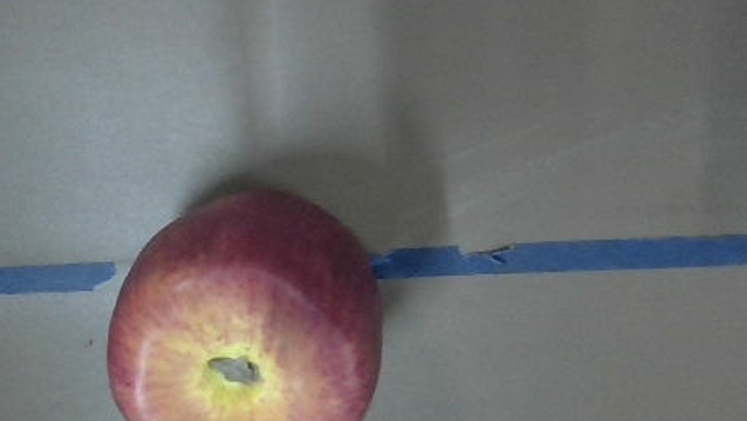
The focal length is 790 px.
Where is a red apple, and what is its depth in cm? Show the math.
Location: (247, 324)
Edge pixels: (110, 337), (380, 337)
Apparent size = 380 - 110 = 270 px
Real size ≈ 6.6 cm
Distance from the camera = focal length · real size / apparent size = 790 · 6.6 / 270 = 19.3 cm
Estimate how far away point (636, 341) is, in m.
0.237
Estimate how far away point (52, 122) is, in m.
0.236
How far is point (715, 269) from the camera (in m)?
0.226
